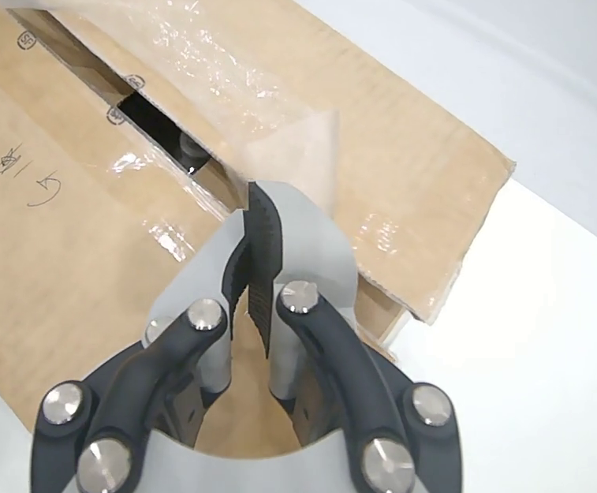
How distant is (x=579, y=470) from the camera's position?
13.61 inches

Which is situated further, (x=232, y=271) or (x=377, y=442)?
(x=232, y=271)

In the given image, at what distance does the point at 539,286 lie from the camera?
379 mm

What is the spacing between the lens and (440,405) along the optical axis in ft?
0.266

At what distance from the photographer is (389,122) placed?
0.197 meters

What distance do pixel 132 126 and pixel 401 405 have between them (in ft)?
0.497

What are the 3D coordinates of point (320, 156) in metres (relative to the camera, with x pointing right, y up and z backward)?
(0.008, 0.033, -0.151)

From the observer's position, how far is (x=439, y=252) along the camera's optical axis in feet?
0.587

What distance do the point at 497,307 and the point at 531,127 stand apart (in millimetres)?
1008

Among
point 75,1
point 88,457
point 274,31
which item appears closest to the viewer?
point 88,457

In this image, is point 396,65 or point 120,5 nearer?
point 120,5

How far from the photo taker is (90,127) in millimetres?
165

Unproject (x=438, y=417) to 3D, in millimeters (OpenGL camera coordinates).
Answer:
(26, -33, -80)

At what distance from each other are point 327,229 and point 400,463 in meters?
0.050

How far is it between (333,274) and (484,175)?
137 mm

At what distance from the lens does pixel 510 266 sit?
1.245 ft

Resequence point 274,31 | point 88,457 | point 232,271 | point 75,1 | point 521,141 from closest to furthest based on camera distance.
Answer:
point 88,457
point 232,271
point 75,1
point 274,31
point 521,141

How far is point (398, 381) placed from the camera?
85 mm

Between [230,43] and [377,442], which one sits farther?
[230,43]

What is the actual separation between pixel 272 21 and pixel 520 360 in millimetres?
341

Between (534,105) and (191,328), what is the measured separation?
4.535 ft

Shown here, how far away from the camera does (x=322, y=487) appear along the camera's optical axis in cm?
6.8

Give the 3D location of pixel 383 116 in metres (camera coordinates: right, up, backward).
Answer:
(0.043, 0.065, -0.198)
